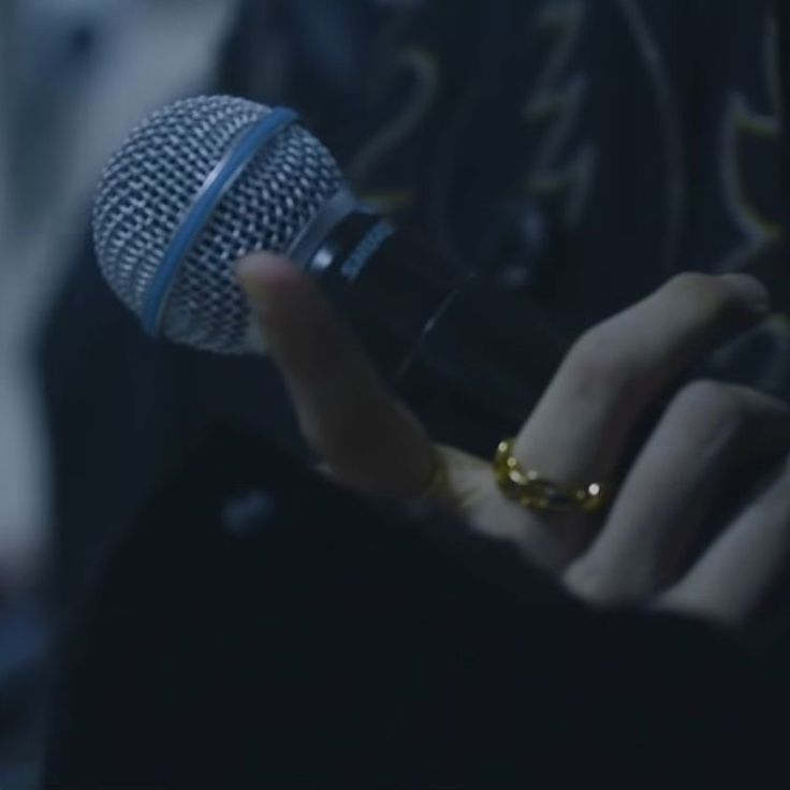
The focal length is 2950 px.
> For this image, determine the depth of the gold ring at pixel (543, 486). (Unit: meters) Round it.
0.55 meters
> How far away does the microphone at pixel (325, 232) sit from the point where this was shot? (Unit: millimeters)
576 millimeters
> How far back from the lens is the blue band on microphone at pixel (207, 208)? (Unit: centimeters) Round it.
58 centimeters
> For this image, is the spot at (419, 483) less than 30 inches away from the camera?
yes
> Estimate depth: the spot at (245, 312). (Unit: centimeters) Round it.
57 centimeters
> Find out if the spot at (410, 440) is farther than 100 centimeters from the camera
no
